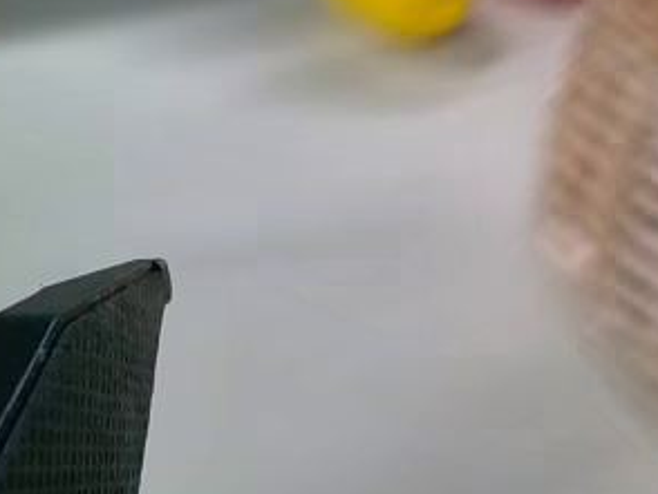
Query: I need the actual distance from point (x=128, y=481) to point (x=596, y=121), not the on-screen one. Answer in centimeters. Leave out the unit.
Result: 16.6
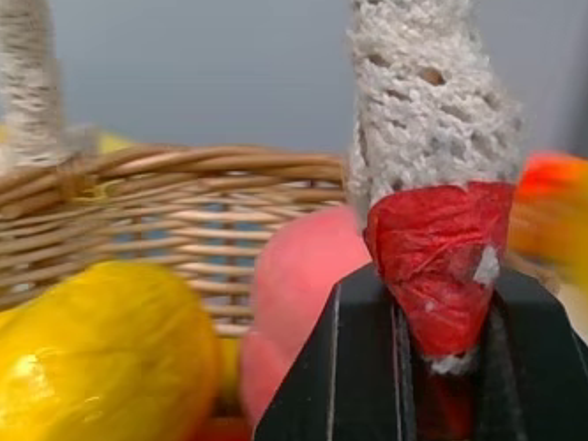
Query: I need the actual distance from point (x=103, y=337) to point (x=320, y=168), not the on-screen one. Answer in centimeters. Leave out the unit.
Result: 13.8
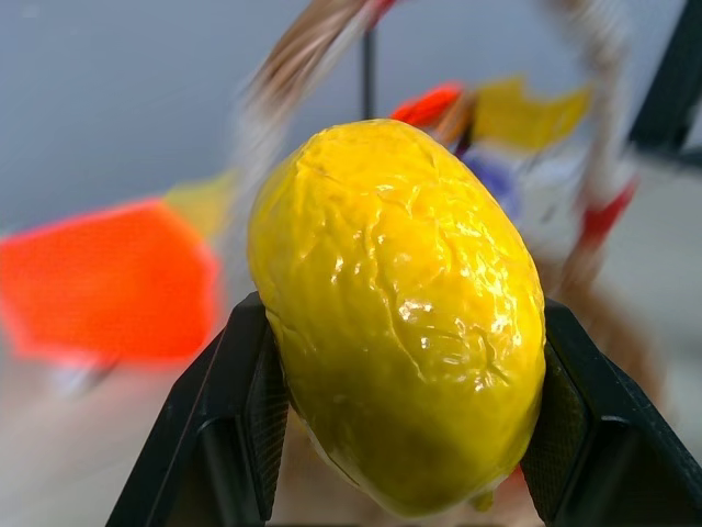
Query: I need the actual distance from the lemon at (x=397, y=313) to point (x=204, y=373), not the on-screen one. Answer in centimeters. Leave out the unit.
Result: 3.2
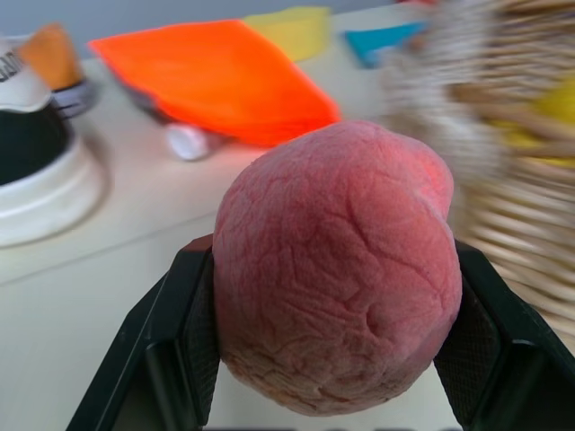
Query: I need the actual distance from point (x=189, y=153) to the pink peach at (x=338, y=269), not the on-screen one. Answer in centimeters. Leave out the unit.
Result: 24.3
